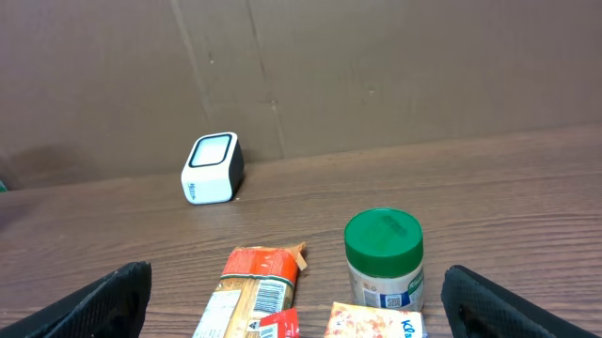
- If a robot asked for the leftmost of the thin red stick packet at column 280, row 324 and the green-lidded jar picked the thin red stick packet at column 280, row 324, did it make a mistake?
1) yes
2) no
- 2
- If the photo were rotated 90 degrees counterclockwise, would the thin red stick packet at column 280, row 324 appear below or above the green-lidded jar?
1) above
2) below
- 2
